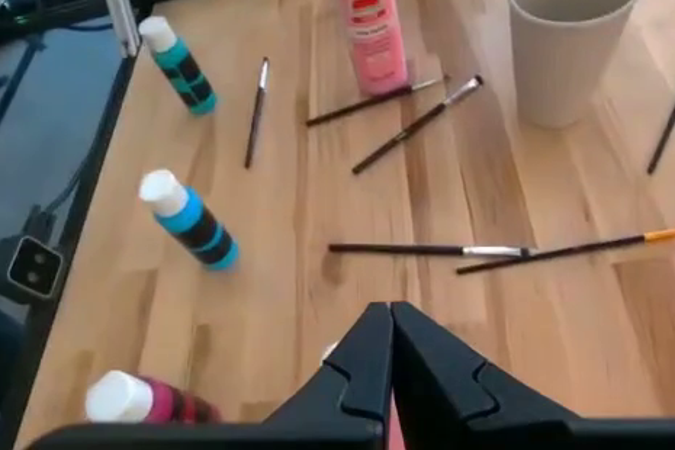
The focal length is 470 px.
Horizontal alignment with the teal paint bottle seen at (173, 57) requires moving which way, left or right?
left
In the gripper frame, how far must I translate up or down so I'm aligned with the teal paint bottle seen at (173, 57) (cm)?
up 6.1
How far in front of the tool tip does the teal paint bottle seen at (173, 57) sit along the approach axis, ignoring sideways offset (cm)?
37.8
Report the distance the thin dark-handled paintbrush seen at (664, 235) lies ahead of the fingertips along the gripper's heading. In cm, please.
20.8
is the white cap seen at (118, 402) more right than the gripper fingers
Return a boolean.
False
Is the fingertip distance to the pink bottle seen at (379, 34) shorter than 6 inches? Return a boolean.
False
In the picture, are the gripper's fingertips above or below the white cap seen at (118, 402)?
Above
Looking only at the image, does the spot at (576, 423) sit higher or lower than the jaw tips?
Lower
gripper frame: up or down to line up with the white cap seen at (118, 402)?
down
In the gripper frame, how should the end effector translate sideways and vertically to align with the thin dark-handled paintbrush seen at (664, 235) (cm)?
right 20.4 / down 5.6
